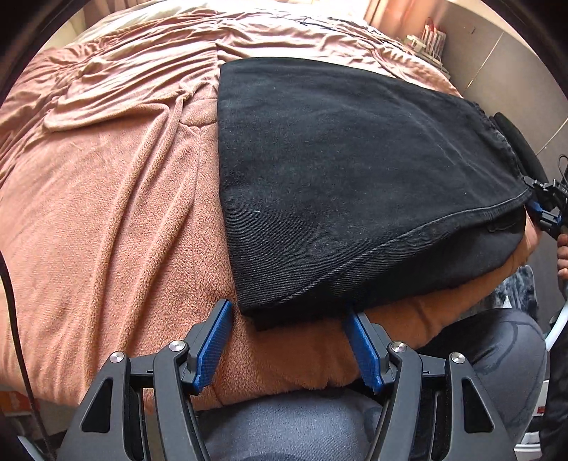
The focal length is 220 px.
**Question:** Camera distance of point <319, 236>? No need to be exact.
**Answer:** 4 in

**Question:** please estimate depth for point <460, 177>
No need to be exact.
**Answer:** 6 in

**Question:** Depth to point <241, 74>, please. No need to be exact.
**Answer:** 7 in

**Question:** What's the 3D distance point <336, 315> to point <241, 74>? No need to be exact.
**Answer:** 10 in

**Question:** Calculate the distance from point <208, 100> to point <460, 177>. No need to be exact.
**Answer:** 11 in

